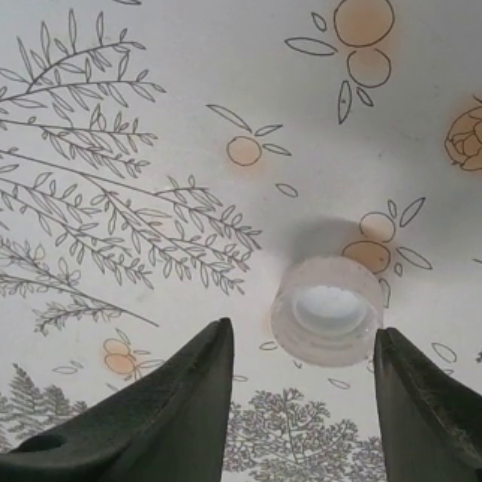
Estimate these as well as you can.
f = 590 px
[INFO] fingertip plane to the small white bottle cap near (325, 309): 0.7 inches
